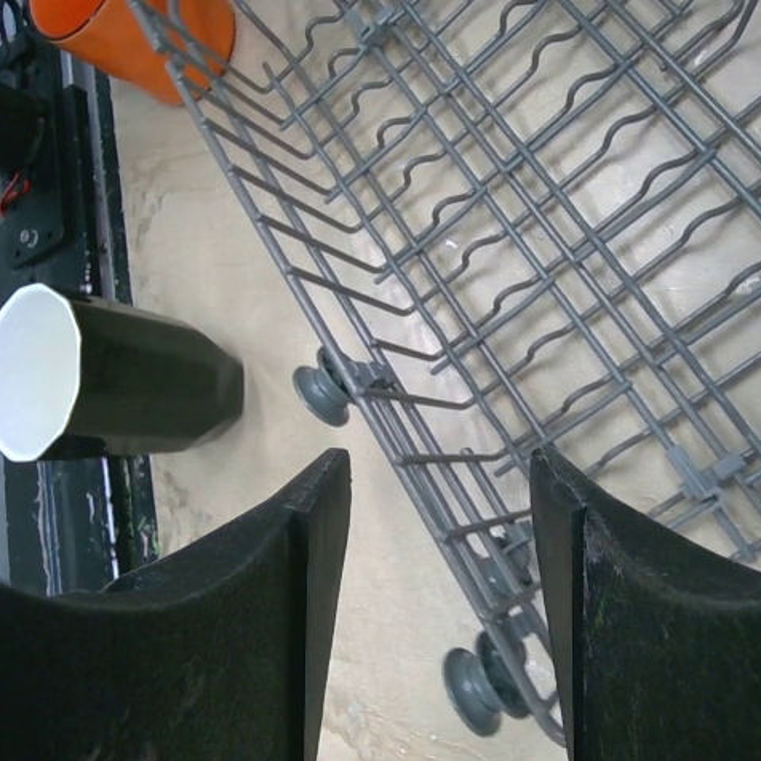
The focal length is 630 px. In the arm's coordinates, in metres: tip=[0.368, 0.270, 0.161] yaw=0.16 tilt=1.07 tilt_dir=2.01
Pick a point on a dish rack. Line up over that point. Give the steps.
Dish rack: at (595, 227)
Spot straight below the gripper: (590, 460)
Gap right in the picture ≈ 0.007 m
Gap up in the picture ≈ 0.105 m
Picture right, in the arm's axes = (cos(yaw), sin(yaw)) = (cos(0.16), sin(0.16)) = (0.987, 0.159)
Picture up, in the arm's axes = (-sin(yaw), cos(yaw)) = (-0.159, 0.987)
Move = gap right · picture right + gap up · picture up = 0.007 · (0.987, 0.159) + 0.105 · (-0.159, 0.987) = (-0.010, 0.105) m
New position = tip + move = (0.368, 0.270) + (-0.010, 0.105) = (0.358, 0.375) m
Length of the move = √((-0.010)² + 0.105²) = 0.105 m
Lined up before the move (within 0.02 m)? 0.105 ≥ 0.02, so no
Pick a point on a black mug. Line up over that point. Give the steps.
Black mug: at (87, 376)
Spot straight below the gripper: (590, 460)
Gap right in the picture ≈ -0.196 m
Gap up in the picture ≈ 0.038 m
Picture right, in the arm's axes = (cos(yaw), sin(yaw)) = (cos(0.16), sin(0.16)) = (0.987, 0.159)
Picture up, in the arm's axes = (-sin(yaw), cos(yaw)) = (-0.159, 0.987)
Move = gap right · picture right + gap up · picture up = -0.196 · (0.987, 0.159) + 0.038 · (-0.159, 0.987) = (-0.199, 0.006) m
New position = tip + move = (0.368, 0.270) + (-0.199, 0.006) = (0.169, 0.276) m
Length of the move = √((-0.199)² + 0.006²) = 0.199 m
Lined up before the move (within 0.02 m)? 0.199 ≥ 0.02, so no
